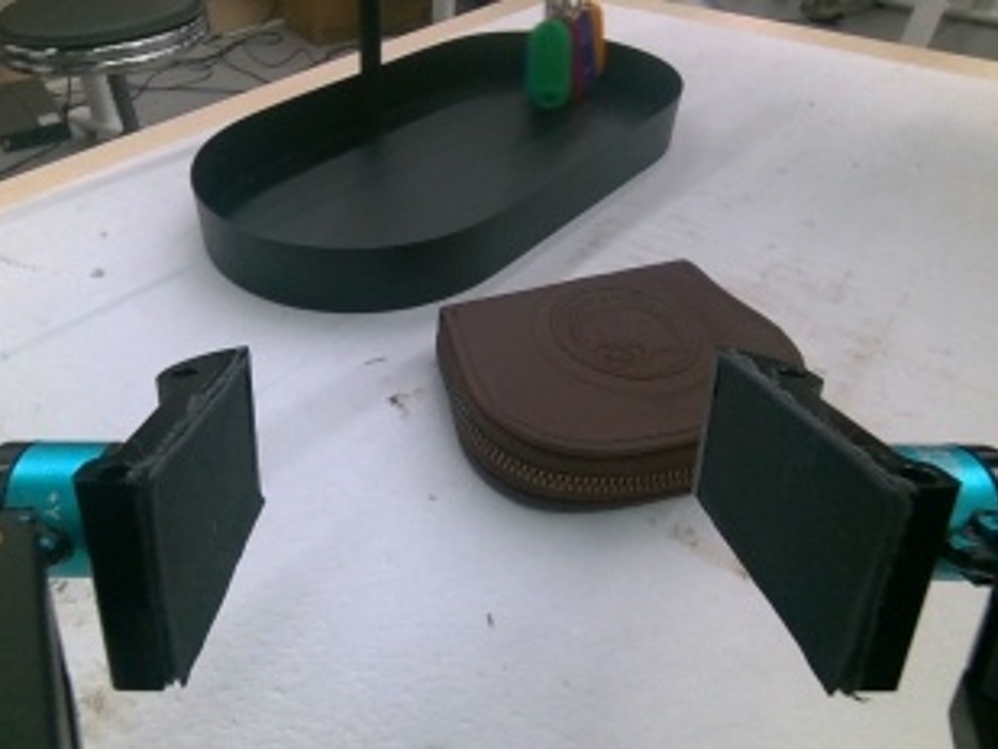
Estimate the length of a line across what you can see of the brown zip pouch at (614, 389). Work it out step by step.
Real span ≈ 11.0 cm
Opposite edges: (457, 421), (799, 352)
Span in the image = √((799 − 457)² + (421 − 352)²) = 349 px
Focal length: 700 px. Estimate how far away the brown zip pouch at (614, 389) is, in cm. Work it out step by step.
Depth = focal length × real span / span in the image = 700 × 11.0 / 349 = 22.1 cm
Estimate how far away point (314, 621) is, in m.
0.180
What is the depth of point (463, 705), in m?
0.164
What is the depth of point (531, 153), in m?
0.381
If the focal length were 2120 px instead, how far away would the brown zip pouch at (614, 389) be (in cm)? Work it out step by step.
Depth = focal length × real span / span in the image = 2120 × 11.0 / 349 = 66.8 cm
